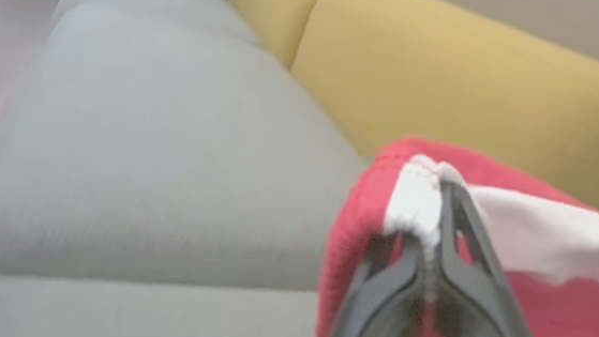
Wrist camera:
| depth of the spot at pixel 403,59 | 1.051m. |
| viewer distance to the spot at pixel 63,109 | 0.780m. |
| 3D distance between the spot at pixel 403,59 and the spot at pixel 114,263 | 0.693m. |
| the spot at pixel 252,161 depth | 0.760m. |
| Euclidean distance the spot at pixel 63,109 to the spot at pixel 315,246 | 0.390m. |
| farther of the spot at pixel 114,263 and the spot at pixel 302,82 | The spot at pixel 302,82. |
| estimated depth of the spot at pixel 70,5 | 1.527m. |
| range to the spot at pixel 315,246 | 0.658m. |
